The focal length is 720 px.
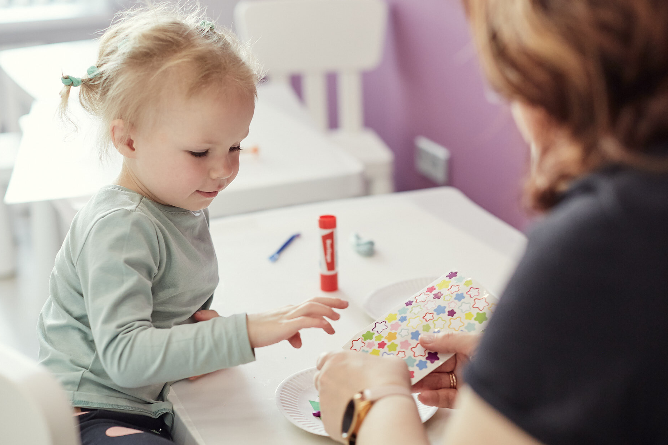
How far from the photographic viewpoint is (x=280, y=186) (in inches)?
64.8

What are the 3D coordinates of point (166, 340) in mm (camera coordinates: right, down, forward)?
(-204, 143, 874)

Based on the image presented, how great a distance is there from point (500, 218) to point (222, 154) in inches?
63.2

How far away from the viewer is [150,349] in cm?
86

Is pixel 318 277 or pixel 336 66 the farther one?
pixel 336 66

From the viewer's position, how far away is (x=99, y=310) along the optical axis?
88cm

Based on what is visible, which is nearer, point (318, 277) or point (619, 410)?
point (619, 410)

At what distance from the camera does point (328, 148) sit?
1839 millimetres

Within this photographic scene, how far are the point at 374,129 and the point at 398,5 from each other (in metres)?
0.62

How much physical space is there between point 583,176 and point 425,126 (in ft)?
7.49

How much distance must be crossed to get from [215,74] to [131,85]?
0.11 meters

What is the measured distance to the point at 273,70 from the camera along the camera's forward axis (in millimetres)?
2609

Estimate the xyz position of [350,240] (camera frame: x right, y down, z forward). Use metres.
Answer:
(0.03, 0.03, 1.41)

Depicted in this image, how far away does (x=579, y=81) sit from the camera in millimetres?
507

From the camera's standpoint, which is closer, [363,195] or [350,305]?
[350,305]

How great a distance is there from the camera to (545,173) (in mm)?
558

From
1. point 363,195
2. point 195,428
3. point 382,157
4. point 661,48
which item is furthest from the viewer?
point 382,157

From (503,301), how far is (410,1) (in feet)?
7.65

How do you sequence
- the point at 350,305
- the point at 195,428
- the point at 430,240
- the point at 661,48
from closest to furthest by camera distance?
1. the point at 661,48
2. the point at 195,428
3. the point at 350,305
4. the point at 430,240

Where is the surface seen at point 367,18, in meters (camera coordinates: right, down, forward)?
(0.12, -0.74, 2.59)

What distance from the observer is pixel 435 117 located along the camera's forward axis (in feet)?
8.81

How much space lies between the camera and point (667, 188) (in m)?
0.48

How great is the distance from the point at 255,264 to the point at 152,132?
1.41ft
